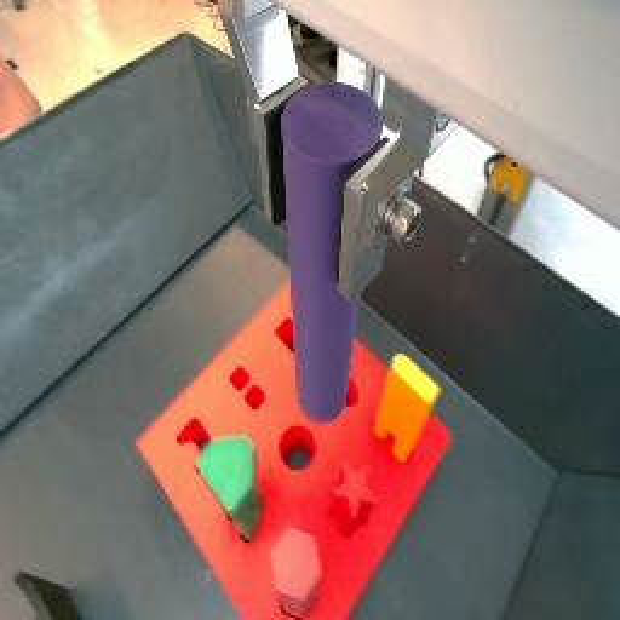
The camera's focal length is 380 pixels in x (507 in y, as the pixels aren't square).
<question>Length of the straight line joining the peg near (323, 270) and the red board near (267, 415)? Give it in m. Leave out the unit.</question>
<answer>0.272</answer>
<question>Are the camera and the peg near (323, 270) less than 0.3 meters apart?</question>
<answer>Yes.</answer>
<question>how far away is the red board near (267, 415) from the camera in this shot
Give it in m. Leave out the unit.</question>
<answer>0.397</answer>
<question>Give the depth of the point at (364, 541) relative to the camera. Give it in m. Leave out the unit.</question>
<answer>0.342</answer>
